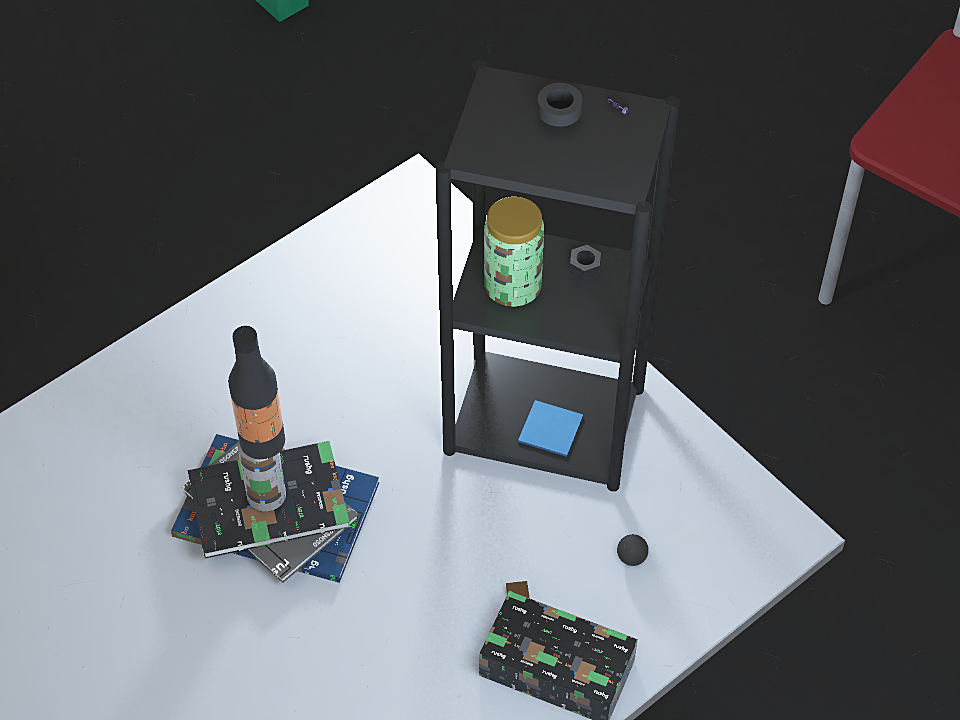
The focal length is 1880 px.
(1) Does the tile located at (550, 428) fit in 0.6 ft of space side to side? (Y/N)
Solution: Y
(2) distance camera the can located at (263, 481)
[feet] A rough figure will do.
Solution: 8 ft
